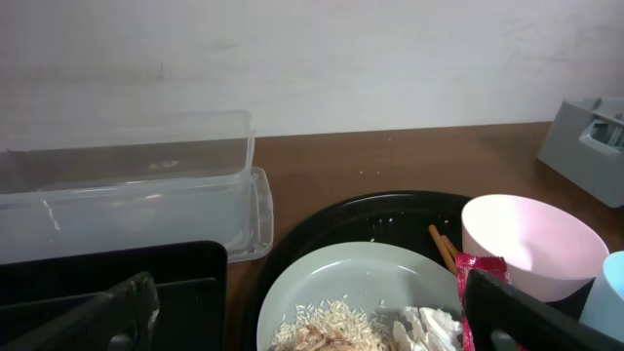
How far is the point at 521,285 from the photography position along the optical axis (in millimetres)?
277

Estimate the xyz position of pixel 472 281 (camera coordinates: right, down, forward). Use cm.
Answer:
(4.7, 3.1, 9.2)

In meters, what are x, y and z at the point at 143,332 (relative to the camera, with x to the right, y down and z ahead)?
(-0.048, 0.044, 0.088)

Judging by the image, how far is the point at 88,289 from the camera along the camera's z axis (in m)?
0.29

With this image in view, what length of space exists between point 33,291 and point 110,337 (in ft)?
0.97

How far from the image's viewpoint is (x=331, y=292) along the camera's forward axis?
294mm

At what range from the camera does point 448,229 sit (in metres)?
0.38

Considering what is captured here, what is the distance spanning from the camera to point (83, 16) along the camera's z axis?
1.568ft

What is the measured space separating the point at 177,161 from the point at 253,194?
0.14 m

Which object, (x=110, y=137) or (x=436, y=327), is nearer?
(x=436, y=327)

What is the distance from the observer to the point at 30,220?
10.52 inches

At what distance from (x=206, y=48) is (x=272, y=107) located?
0.15m

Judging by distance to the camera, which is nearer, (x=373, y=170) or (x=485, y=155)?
(x=373, y=170)

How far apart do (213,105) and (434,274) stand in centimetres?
47.1

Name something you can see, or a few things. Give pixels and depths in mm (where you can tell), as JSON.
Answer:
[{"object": "white paper scrap", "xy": [429, 327], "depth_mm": 236}, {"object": "pale plate", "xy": [361, 278], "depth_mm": 308}, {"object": "red wrapper", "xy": [478, 263]}]

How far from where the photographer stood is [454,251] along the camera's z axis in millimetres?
340

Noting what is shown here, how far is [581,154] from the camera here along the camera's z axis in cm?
46.4

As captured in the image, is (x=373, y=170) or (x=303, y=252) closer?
(x=303, y=252)
